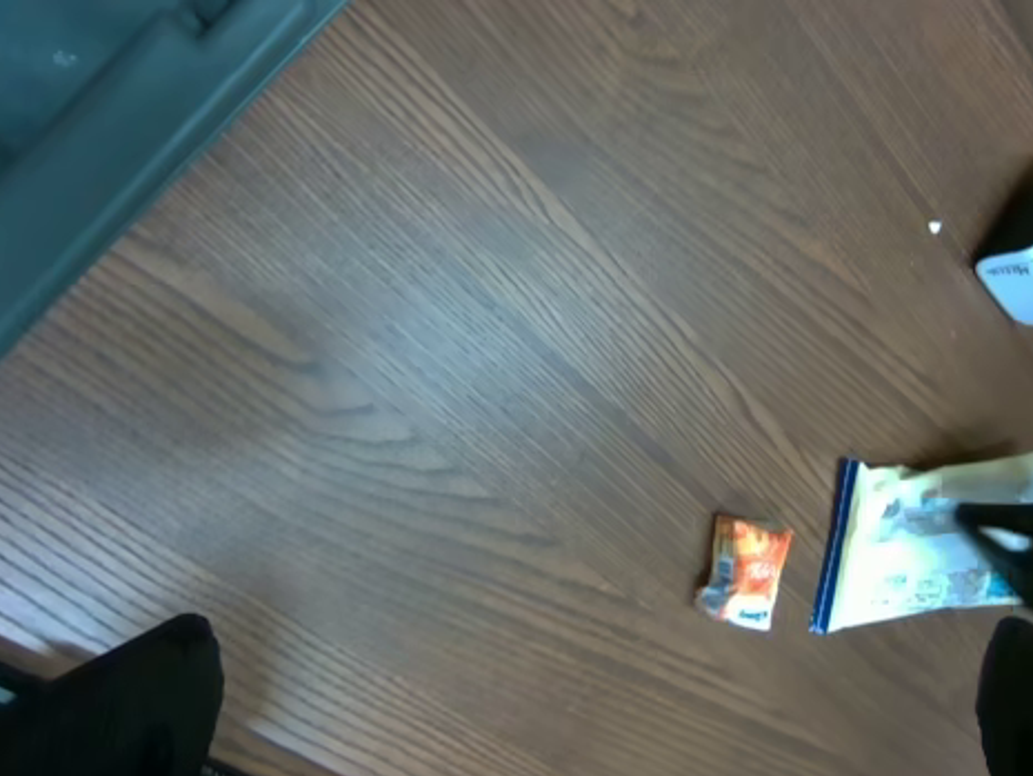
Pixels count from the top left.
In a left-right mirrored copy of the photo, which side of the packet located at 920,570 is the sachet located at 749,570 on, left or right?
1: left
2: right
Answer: 2
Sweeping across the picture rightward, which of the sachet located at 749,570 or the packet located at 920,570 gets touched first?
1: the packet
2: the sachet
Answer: 2
